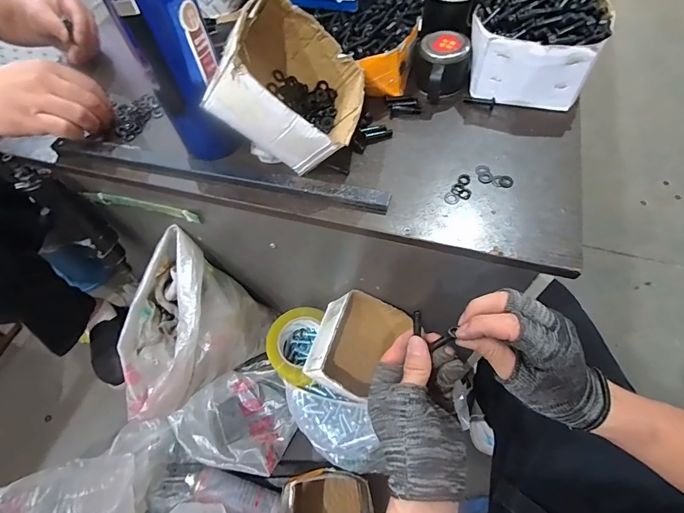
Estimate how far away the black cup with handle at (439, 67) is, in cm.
47.1
